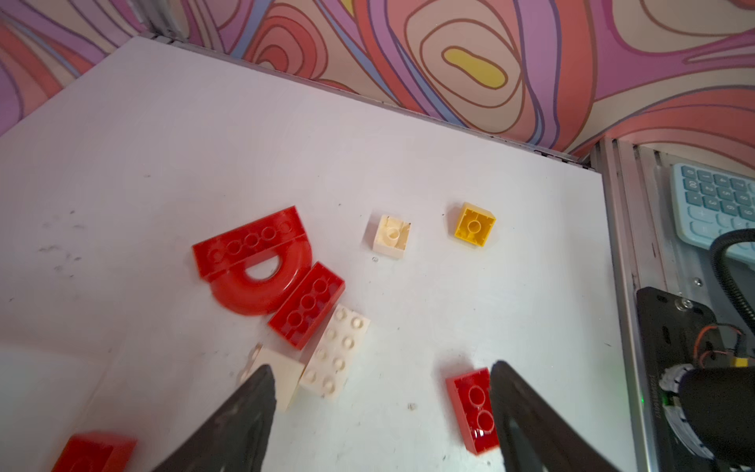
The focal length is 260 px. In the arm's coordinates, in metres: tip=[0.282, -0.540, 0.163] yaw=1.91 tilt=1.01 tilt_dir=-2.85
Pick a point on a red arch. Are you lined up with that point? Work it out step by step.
Red arch: at (252, 292)
Spot straight below the gripper: (363, 394)
Error right in the picture ~ -0.101 m
Error up in the picture ~ 0.074 m
Picture right, in the arm's axes = (cos(yaw), sin(yaw)) = (cos(1.91), sin(1.91)) = (-0.333, 0.943)
Picture up, in the arm's axes = (-sin(yaw), cos(yaw)) = (-0.943, -0.333)
Move = error right * picture right + error up * picture up = -0.101 * (-0.333, 0.943) + 0.074 * (-0.943, -0.333) = (-0.036, -0.120) m
Goal = tip + move = (0.282, -0.540) + (-0.036, -0.120) = (0.246, -0.660) m
Length of the move = sqrt((-0.036)**2 + (-0.120)**2) = 0.125 m
Lined up (within 0.02 m)? 0.125 >= 0.02, so no
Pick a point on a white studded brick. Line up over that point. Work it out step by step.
White studded brick: at (337, 356)
Spot straight below the gripper: (363, 394)
Error right in the picture ~ -0.022 m
Error up in the picture ~ 0.025 m
Picture right, in the arm's axes = (cos(yaw), sin(yaw)) = (cos(1.91), sin(1.91)) = (-0.333, 0.943)
Picture up, in the arm's axes = (-sin(yaw), cos(yaw)) = (-0.943, -0.333)
Move = error right * picture right + error up * picture up = -0.022 * (-0.333, 0.943) + 0.025 * (-0.943, -0.333) = (-0.016, -0.029) m
Goal = tip + move = (0.282, -0.540) + (-0.016, -0.029) = (0.266, -0.569) m
Length of the move = sqrt((-0.016)**2 + (-0.029)**2) = 0.033 m
Lined up before moving (within 0.02 m)? 0.033 >= 0.02, so no
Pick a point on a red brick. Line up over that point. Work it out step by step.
Red brick: at (305, 303)
Spot straight below the gripper: (363, 394)
Error right in the picture ~ -0.053 m
Error up in the picture ~ 0.064 m
Picture right, in the arm's axes = (cos(yaw), sin(yaw)) = (cos(1.91), sin(1.91)) = (-0.333, 0.943)
Picture up, in the arm's axes = (-sin(yaw), cos(yaw)) = (-0.943, -0.333)
Move = error right * picture right + error up * picture up = -0.053 * (-0.333, 0.943) + 0.064 * (-0.943, -0.333) = (-0.043, -0.071) m
Goal = tip + move = (0.282, -0.540) + (-0.043, -0.071) = (0.239, -0.611) m
Length of the move = sqrt((-0.043)**2 + (-0.071)**2) = 0.083 m
Lined up before moving (within 0.02 m)? 0.083 >= 0.02, so no
